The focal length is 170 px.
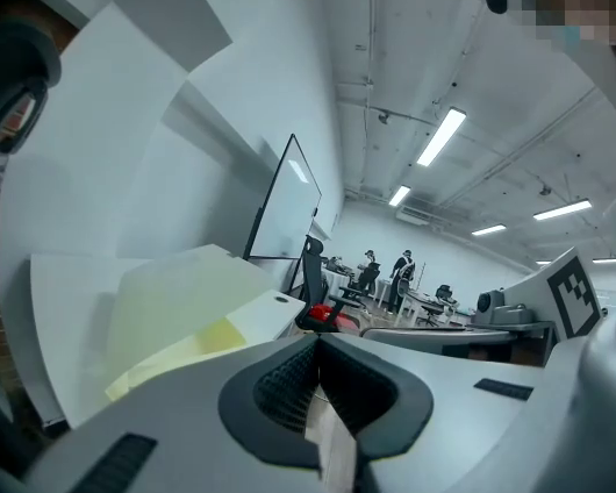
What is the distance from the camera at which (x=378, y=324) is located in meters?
3.072

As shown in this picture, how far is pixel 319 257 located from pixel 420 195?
4105 millimetres

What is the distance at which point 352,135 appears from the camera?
2689 millimetres

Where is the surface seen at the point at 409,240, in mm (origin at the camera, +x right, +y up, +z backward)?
(3013, 196, -4743)

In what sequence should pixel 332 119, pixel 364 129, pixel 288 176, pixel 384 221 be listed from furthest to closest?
pixel 384 221
pixel 364 129
pixel 332 119
pixel 288 176

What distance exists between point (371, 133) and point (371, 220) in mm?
2746

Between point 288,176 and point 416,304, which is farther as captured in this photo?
point 416,304

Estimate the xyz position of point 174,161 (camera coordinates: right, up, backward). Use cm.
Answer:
(-64.6, 41.4, -69.0)

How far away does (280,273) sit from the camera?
259.2 centimetres

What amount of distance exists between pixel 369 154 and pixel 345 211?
2.047 meters

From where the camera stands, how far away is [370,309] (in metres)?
3.879

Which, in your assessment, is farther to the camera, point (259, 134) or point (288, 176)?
point (288, 176)

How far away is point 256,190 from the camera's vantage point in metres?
1.397

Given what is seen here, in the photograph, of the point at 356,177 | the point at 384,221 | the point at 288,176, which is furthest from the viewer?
the point at 384,221

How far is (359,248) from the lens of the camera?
4.974 metres

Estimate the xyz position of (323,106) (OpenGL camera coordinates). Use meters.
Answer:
(0.170, 1.644, -1.733)

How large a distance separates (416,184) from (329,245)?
2.891 m

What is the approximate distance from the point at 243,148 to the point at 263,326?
1.053 m

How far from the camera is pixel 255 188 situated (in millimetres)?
1384

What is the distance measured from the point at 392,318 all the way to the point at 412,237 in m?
2.471

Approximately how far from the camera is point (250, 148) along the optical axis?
0.986 metres

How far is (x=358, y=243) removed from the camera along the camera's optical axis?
499.8 cm

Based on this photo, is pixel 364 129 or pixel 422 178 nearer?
pixel 364 129
